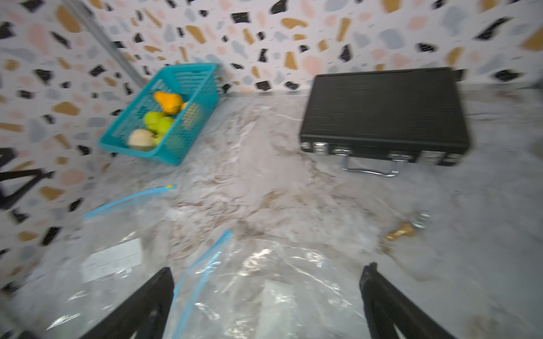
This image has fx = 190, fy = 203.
**Question:** Find: distance between gripper tips and the shut black case at (x=381, y=108). Answer in cm. Just the number.
**Answer:** 40.0

